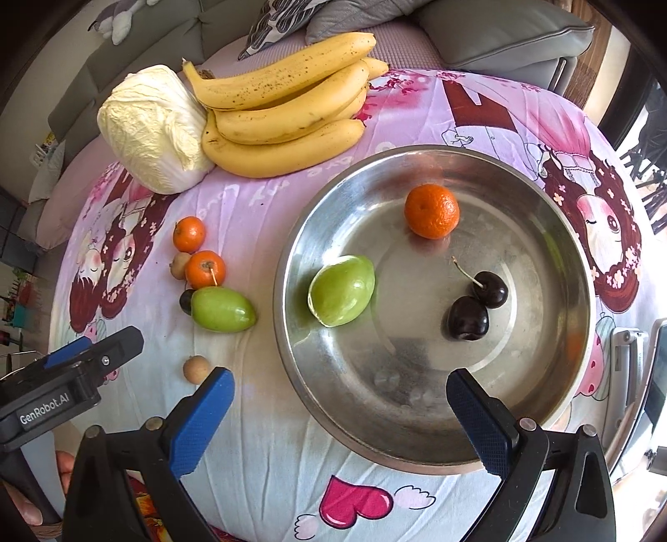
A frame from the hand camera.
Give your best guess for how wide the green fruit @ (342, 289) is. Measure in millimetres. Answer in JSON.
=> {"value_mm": 53}
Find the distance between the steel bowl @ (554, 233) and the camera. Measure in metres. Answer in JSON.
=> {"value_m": 0.144}
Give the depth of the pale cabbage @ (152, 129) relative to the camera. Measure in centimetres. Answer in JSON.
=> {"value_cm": 15.1}
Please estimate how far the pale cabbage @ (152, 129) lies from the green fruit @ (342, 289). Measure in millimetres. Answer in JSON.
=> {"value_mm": 228}
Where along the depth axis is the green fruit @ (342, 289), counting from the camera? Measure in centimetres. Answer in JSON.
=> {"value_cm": 15.9}
